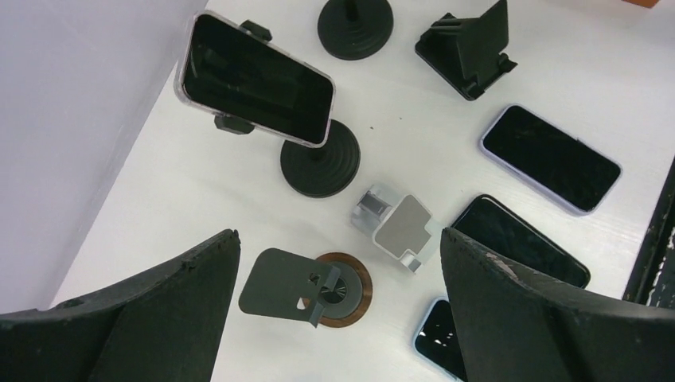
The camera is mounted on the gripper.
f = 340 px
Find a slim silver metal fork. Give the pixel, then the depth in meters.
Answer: slim silver metal fork not found
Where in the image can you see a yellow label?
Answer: not in frame
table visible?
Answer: yes
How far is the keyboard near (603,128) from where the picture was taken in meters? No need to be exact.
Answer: not visible
